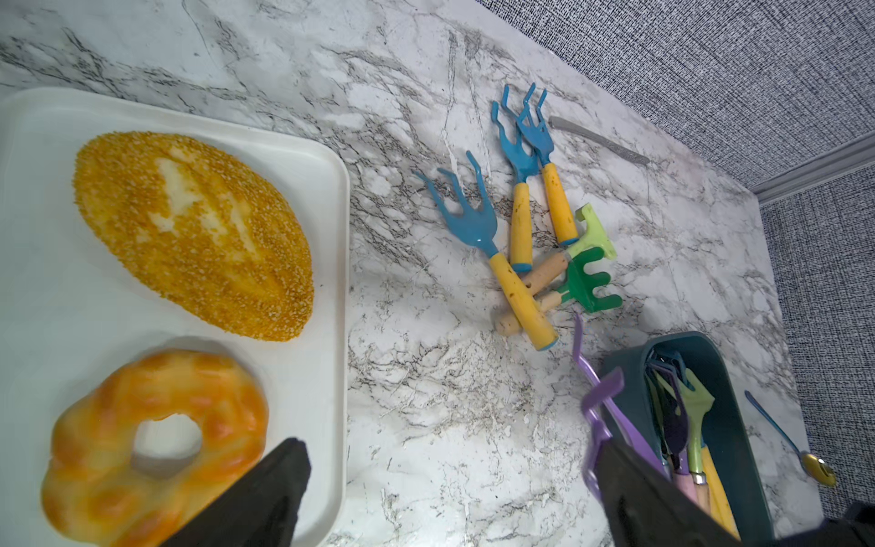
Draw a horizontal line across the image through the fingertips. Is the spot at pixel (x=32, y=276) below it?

no

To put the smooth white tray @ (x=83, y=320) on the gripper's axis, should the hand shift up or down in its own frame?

down

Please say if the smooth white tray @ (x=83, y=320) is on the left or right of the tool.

left

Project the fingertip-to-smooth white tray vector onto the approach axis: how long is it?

roughly 3.9 inches

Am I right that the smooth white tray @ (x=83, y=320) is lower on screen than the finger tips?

no

